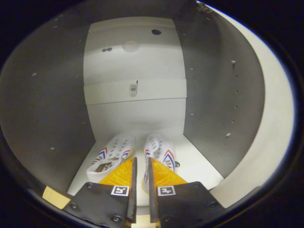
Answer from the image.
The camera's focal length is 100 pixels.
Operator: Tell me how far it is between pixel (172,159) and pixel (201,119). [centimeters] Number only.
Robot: 14.6
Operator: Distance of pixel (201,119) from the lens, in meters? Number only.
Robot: 0.266
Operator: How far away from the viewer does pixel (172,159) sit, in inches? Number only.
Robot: 8.5
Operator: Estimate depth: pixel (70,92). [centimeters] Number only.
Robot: 20.3
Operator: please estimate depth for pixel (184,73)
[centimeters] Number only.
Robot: 32.6
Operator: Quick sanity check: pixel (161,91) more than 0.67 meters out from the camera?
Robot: No.
